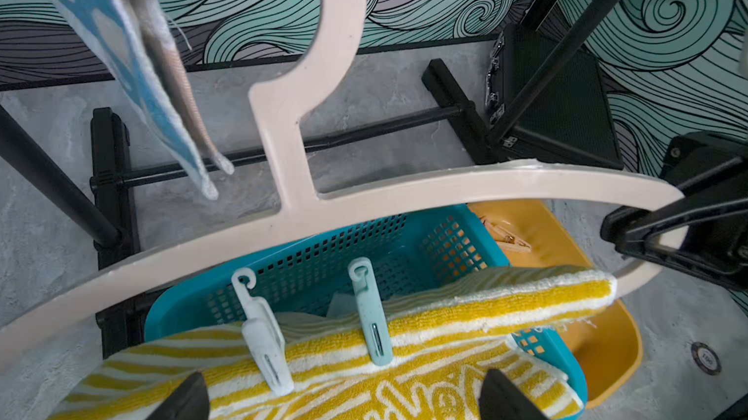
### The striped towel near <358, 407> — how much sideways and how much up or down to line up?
10 millimeters to the right; 155 millimeters down

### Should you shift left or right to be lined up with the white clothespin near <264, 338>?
left

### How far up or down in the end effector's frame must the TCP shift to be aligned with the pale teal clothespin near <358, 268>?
25 millimeters down

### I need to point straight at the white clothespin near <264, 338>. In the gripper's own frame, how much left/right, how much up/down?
45 millimeters to the left; 61 millimeters down

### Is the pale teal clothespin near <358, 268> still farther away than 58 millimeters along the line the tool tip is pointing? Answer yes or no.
yes

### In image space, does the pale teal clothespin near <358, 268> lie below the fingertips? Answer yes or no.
no

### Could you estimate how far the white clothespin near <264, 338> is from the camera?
~183 millimeters

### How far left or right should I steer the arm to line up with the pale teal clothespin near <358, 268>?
7 millimeters to the right

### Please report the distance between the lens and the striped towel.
~245 millimeters

